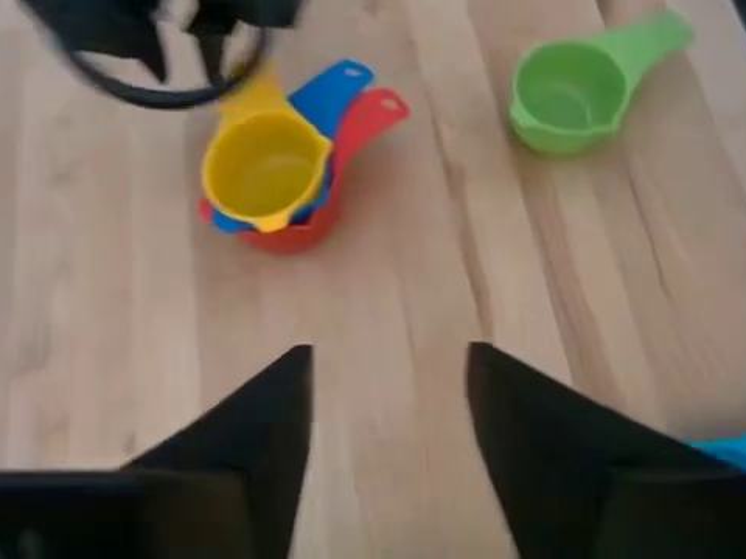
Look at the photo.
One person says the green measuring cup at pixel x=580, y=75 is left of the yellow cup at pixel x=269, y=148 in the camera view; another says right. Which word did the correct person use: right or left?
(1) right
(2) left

(1)

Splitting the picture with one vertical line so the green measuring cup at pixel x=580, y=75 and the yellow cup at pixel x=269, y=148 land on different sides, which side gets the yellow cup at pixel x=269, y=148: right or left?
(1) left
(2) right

(1)

